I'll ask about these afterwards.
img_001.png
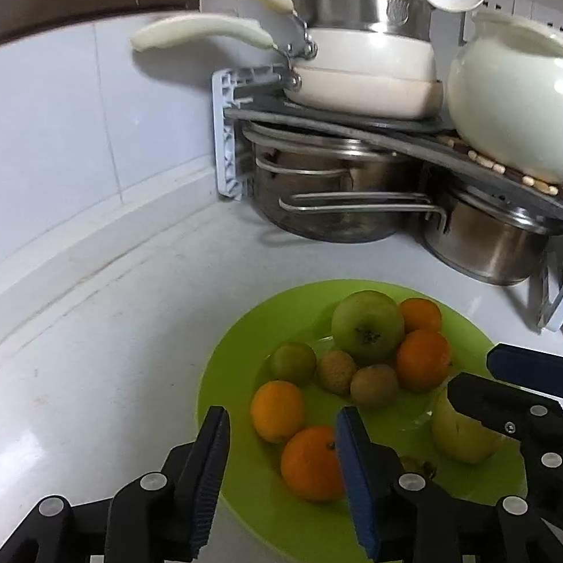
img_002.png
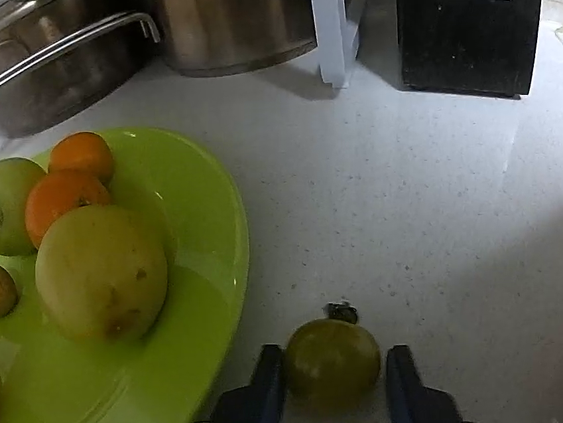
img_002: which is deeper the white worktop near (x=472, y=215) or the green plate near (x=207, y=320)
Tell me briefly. Farther: the white worktop
